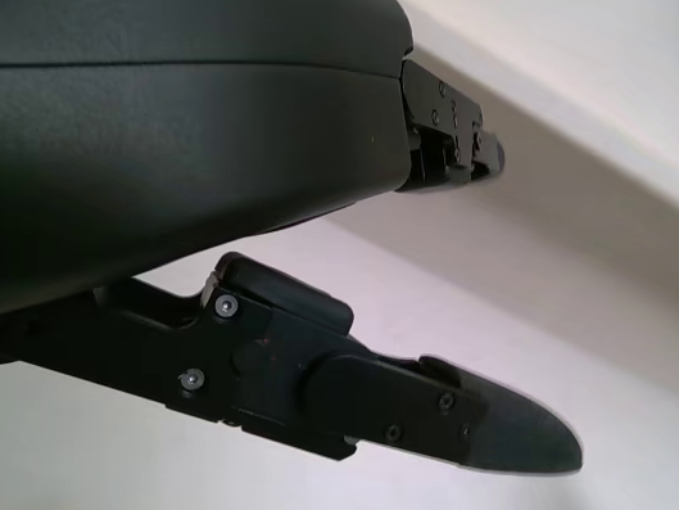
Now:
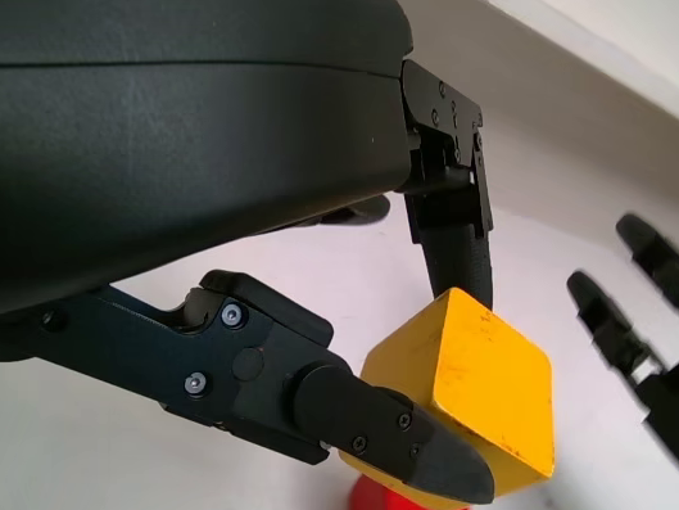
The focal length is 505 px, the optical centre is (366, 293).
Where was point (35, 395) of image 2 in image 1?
[200, 487]
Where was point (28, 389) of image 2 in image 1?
[196, 481]
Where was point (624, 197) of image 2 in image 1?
out of view
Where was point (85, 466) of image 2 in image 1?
out of view
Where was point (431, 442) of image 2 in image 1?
on the gripper
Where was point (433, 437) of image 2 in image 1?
on the gripper
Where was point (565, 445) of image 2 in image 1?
out of view
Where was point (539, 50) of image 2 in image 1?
out of view
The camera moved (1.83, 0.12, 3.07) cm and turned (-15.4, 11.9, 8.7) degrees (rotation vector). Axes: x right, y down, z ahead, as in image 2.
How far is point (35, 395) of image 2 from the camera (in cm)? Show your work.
In image 1: (200, 487)
Lens distortion: small
With the camera's turn undone = (200, 487) rotated by (15.4, -11.9, -8.7) degrees = (114, 383)
Parallax in x = 114 - 35 = 79 px
Pixels from centre = 114 - 366 = -252 px
Depth = (focal length * move right - pixels from centre * move ahead) / parallax = (505 * 1.83 - (-252) * 3.07) / 79 = (924.15 - (-773.64)) / 79 = 1697.79 / 79 = 21.5 cm
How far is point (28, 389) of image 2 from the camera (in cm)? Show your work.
In image 1: (196, 481)
Lens distortion: small
With the camera's turn undone = (196, 481) rotated by (15.4, -11.9, -8.7) degrees = (108, 379)
Parallax in x = 108 - 28 = 80 px
Pixels from centre = 108 - 366 = -258 px
Depth = (focal length * move right - pixels from centre * move ahead) / parallax = (505 * 1.83 - (-258) * 3.07) / 80 = (924.15 - (-792.06)) / 80 = 1716.21 / 80 = 21.5 cm
